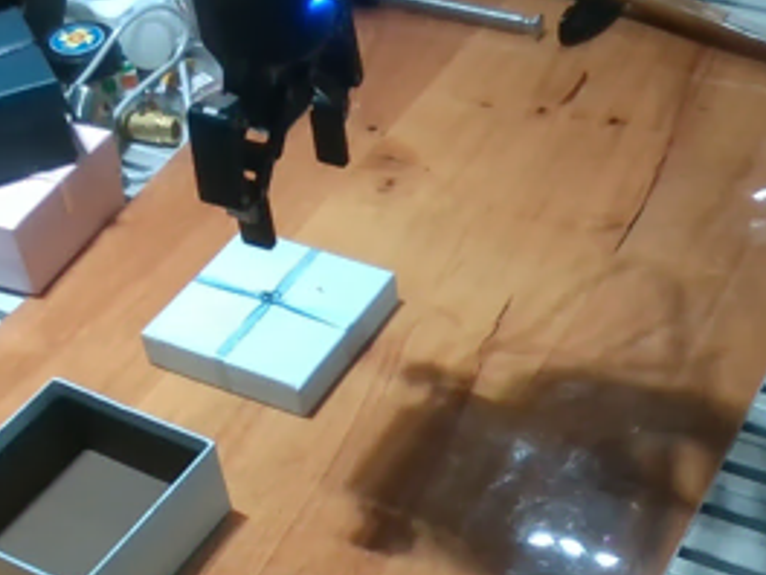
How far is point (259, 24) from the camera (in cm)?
71.5
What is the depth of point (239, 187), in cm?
75.9
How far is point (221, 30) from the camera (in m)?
0.723
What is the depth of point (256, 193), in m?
0.777
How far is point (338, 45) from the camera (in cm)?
81.7
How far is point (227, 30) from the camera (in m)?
0.721
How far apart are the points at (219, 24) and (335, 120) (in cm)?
13.2
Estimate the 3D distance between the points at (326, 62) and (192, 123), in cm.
13.6
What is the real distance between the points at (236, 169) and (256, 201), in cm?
3.3
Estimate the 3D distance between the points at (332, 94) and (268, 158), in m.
0.071
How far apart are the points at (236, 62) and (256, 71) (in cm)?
1.4
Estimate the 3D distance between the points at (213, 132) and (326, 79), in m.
0.097
